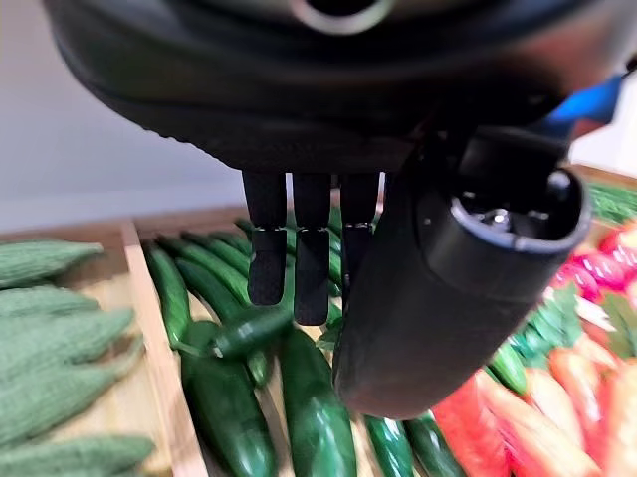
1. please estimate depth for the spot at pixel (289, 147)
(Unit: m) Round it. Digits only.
0.07
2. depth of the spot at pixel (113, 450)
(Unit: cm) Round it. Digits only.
20
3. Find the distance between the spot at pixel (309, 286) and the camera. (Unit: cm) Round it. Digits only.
15
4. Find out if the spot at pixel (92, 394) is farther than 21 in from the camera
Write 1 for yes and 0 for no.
0
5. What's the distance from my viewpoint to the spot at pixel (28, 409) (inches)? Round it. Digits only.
8
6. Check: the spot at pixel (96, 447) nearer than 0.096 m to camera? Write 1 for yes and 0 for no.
0
